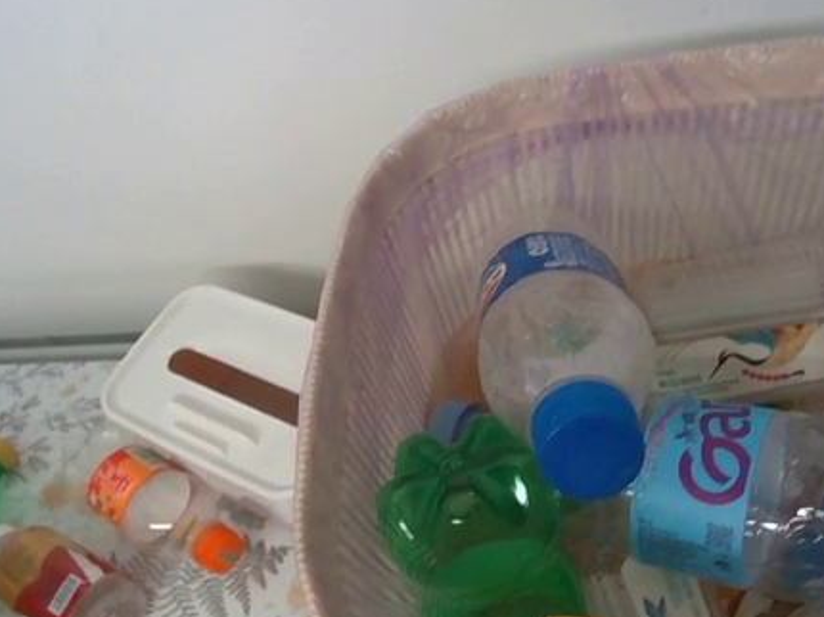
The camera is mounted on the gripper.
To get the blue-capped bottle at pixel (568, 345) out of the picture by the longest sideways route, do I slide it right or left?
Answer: left
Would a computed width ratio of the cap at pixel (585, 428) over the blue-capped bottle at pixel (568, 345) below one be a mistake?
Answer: no
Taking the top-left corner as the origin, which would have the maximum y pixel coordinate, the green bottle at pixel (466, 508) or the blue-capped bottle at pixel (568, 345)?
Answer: the green bottle
